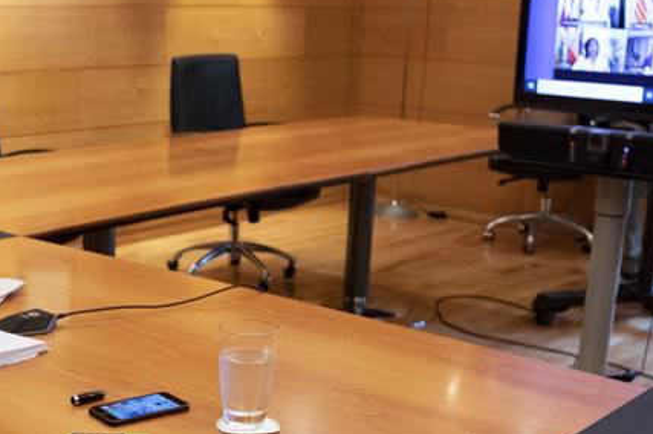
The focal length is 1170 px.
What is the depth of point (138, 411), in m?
1.747
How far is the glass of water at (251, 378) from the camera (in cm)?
168.3
